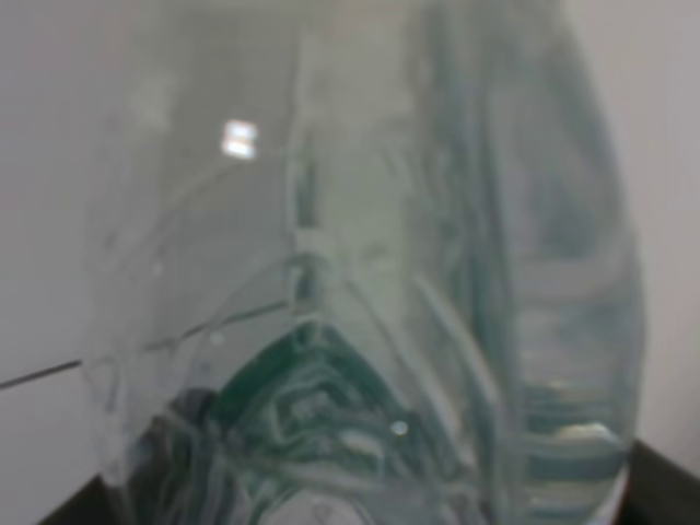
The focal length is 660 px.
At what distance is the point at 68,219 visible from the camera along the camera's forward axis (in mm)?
235

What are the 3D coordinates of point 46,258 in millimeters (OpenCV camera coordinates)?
(-107, 0, 237)

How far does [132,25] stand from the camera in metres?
0.22

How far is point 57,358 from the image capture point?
0.25m

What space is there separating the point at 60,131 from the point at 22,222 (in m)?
0.03

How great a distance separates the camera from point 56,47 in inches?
8.64

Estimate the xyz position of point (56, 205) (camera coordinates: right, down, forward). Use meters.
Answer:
(-0.102, -0.019, 0.233)

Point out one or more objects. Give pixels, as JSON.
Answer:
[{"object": "bottle", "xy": [361, 275]}]

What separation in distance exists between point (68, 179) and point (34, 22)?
52mm

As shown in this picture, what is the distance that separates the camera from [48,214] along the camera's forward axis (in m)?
0.23

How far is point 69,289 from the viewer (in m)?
0.24

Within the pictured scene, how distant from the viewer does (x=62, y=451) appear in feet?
0.85

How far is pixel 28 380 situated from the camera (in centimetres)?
24.8

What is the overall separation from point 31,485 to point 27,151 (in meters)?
0.13

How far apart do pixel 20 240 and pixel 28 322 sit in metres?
0.03
